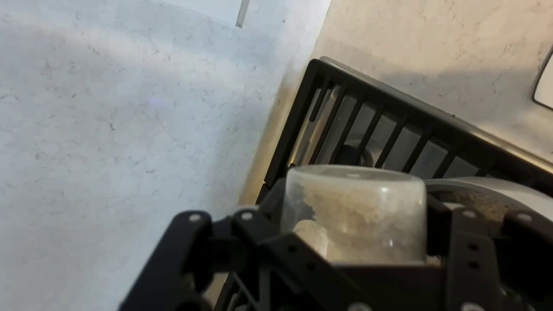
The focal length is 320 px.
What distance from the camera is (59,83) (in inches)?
15.98

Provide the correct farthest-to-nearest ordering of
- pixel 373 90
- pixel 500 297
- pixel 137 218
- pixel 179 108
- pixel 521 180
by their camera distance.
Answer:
pixel 137 218
pixel 179 108
pixel 373 90
pixel 521 180
pixel 500 297

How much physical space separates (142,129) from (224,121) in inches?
5.45

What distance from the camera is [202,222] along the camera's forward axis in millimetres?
114

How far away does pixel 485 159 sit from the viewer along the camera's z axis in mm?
329

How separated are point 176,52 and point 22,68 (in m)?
0.184

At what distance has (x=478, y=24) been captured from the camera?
14.92 inches

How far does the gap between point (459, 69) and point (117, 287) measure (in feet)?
2.319

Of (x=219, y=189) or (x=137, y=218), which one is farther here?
(x=219, y=189)

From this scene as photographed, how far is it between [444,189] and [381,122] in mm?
190

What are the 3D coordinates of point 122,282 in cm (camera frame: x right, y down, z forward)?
(-31.5, 25.5, 63.8)

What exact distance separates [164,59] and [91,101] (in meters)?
0.116

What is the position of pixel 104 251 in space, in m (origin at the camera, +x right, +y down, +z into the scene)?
(-0.316, 0.174, 0.575)

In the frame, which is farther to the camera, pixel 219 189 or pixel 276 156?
pixel 219 189

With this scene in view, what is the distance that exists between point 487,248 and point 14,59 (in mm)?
482

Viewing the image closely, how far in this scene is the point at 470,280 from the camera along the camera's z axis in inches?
3.11

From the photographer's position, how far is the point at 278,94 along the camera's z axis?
0.611 m

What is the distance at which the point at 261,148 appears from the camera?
65.9 cm

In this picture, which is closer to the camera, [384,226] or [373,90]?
[384,226]

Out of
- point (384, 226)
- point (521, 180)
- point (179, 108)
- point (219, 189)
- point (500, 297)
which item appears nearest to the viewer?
point (500, 297)

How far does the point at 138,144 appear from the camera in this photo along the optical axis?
506mm

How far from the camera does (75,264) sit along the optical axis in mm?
555

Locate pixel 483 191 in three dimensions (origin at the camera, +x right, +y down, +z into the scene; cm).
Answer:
(14.9, 2.6, 23.2)
